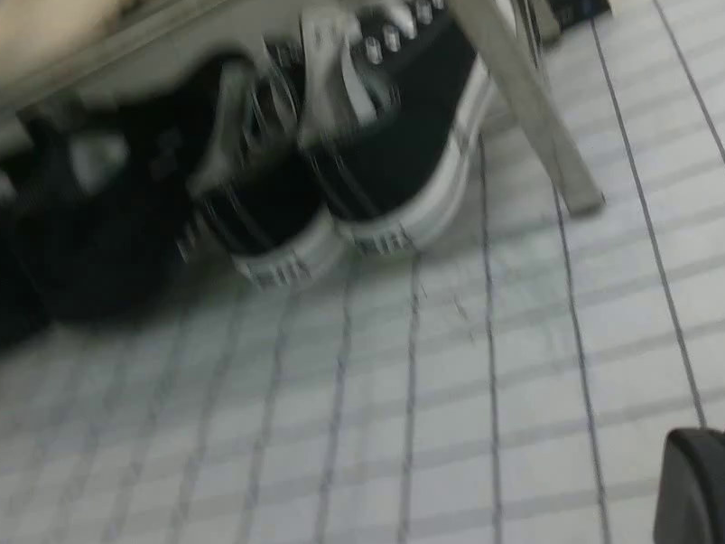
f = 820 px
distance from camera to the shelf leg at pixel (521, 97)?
Roughly 408 mm.

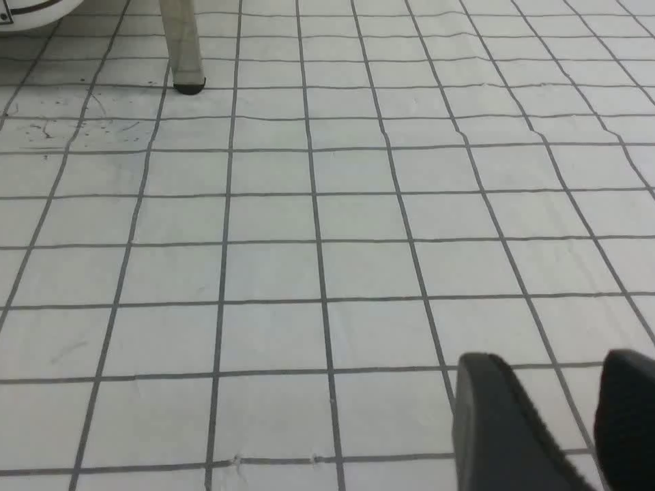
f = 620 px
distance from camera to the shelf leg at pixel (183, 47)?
Roughly 396 mm.

